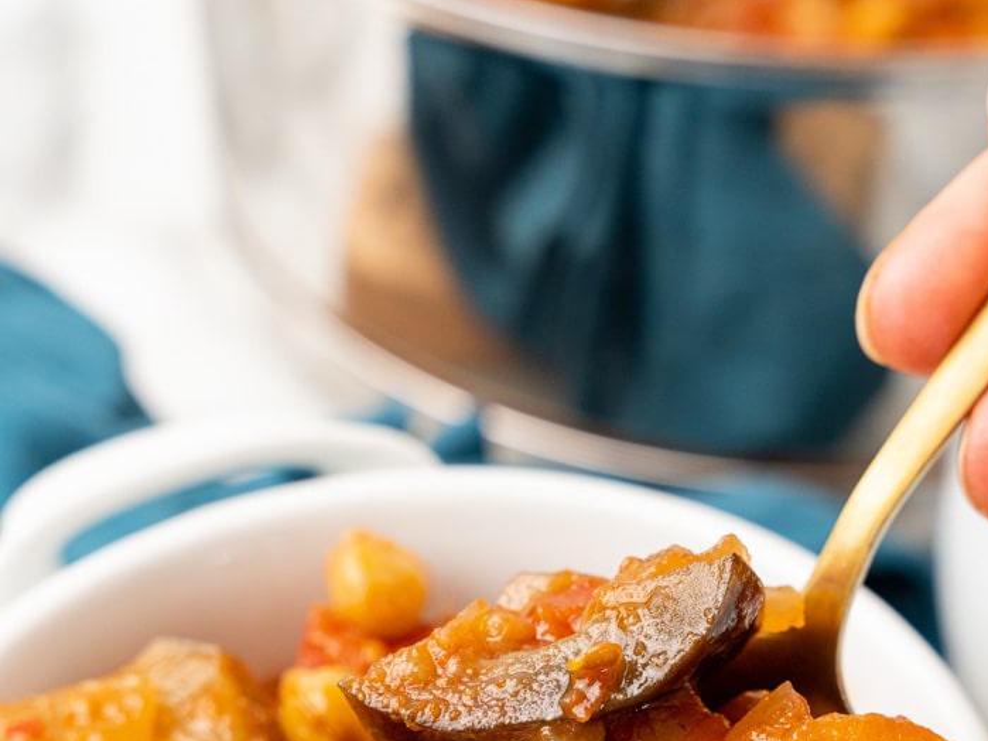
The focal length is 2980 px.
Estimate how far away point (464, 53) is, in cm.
43.4
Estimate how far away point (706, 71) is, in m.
0.418
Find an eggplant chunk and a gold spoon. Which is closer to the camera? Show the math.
Eggplant chunk: pixel (563, 669), depth ~ 27.3 cm
Gold spoon: pixel (884, 501), depth ~ 30.4 cm
Depths: 27.3 < 30.4
Closer to the camera: eggplant chunk
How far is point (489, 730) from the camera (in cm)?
27.5
